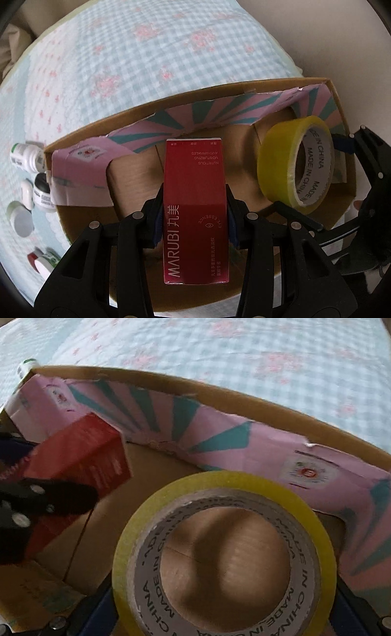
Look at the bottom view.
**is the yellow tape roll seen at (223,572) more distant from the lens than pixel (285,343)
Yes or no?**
No.

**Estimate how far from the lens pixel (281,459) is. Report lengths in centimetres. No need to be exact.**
13 centimetres.

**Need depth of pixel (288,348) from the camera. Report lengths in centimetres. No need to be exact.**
24 centimetres.

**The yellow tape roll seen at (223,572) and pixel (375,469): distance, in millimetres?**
125 millimetres.

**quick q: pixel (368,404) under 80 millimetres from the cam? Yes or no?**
No.

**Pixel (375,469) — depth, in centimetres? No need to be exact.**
9 centimetres.

